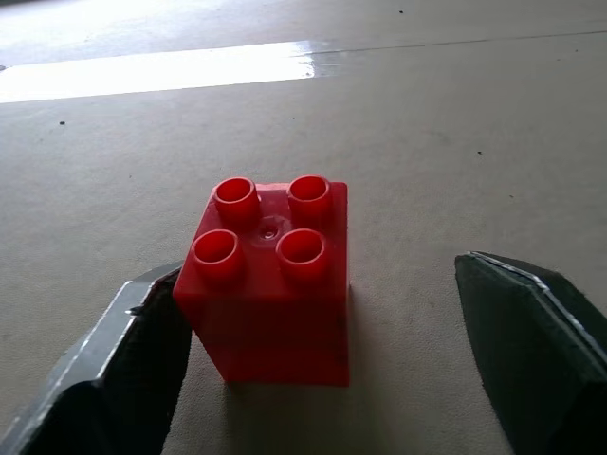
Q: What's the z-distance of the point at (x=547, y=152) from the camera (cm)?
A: The point at (x=547, y=152) lies at roughly 14.1 centimetres from the camera.
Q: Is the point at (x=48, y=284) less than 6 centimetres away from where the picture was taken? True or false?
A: False
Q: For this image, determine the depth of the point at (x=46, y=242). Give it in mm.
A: The point at (x=46, y=242) is at a depth of 132 millimetres.
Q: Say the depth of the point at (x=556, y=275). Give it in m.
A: The point at (x=556, y=275) appears at a camera distance of 0.070 metres.
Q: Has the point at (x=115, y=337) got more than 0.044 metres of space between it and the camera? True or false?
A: True
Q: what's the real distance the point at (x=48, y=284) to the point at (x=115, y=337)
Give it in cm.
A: Measured point to point, the point at (x=48, y=284) and the point at (x=115, y=337) are 7.2 centimetres apart.
